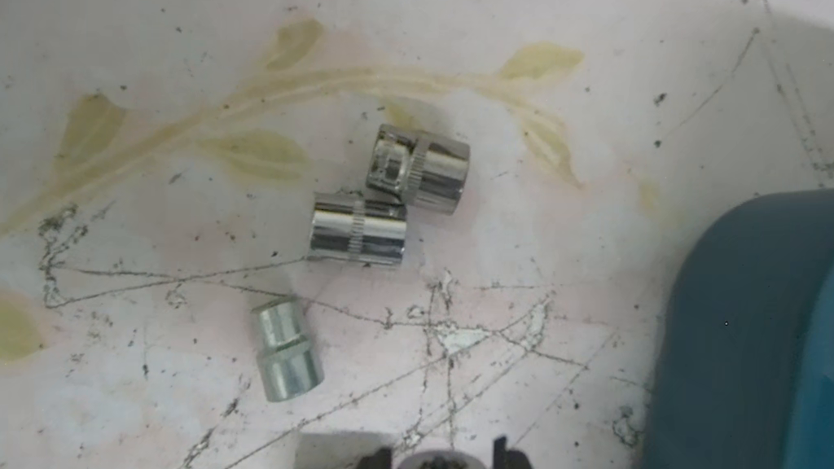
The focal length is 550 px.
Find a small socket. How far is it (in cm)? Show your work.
Location: (415, 160)
Edges: (372, 157), (465, 180)
Size in the image = sqrt((465 - 372)**2 + (180 - 157)**2) = 96 px
Actual size ~ 2.5 cm
Distance from the camera = focal length * actual size / size in the image = 550 * 2.5 / 96 = 14.3 cm
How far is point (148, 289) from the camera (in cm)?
14.8
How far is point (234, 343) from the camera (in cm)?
15.3
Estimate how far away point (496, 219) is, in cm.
17.0
